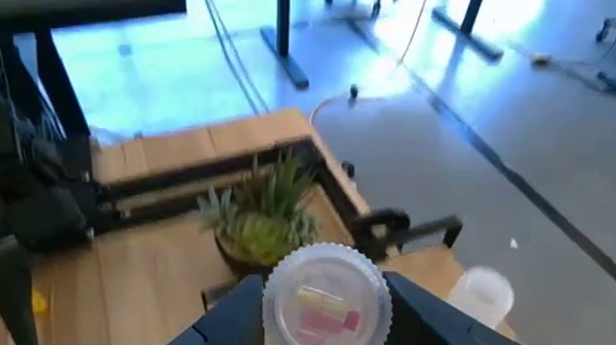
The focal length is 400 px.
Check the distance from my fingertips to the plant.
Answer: 31.9 cm
